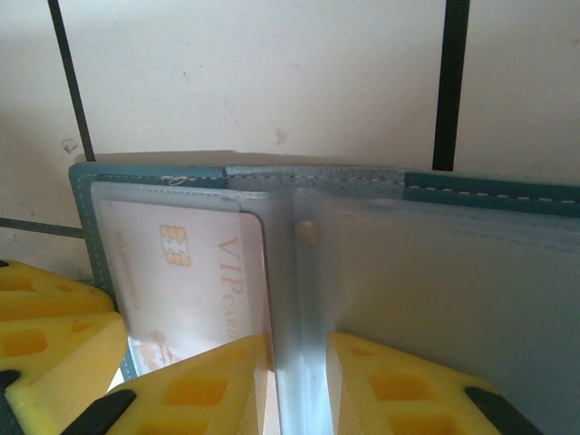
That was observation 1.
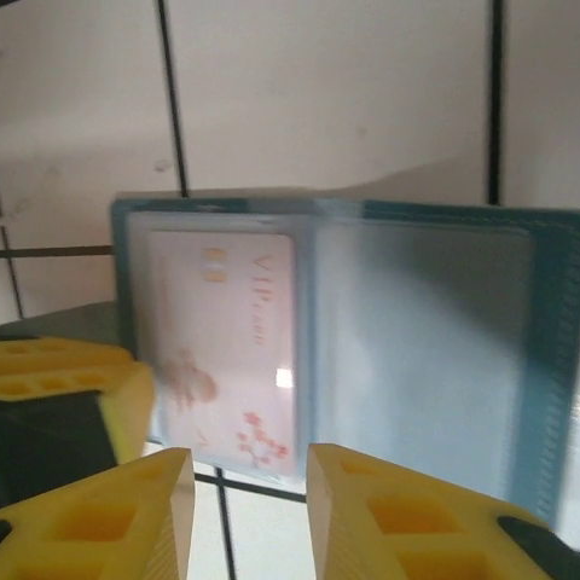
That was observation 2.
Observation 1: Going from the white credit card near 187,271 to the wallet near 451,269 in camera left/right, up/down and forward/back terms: 6.3 cm right, 0.4 cm up and 2.7 cm back.
